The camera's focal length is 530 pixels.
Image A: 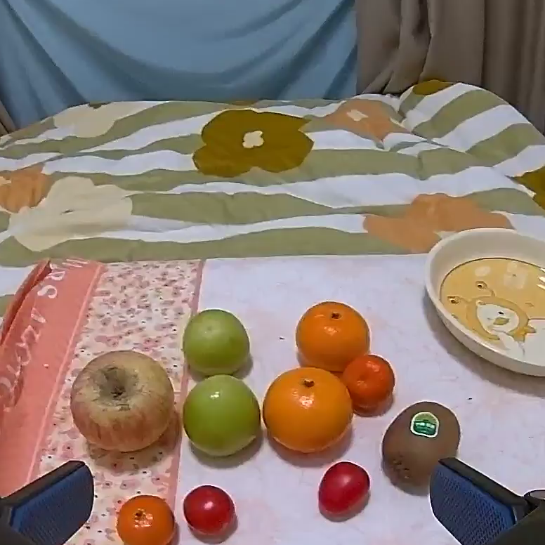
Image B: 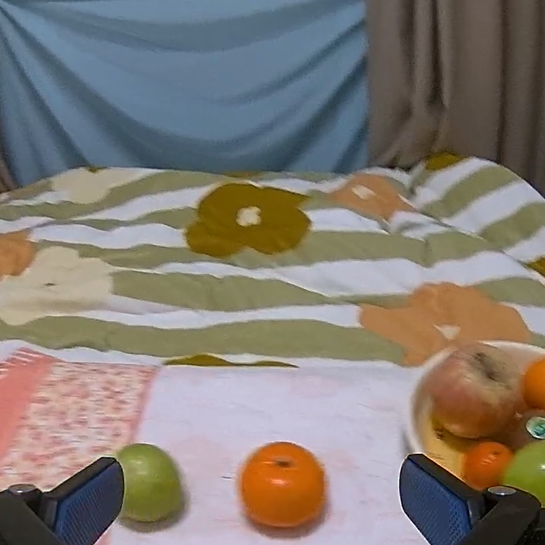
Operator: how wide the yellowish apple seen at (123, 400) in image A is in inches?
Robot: About 2.8 inches
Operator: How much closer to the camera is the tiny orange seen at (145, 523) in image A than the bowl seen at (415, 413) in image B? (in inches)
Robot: 3.1 inches
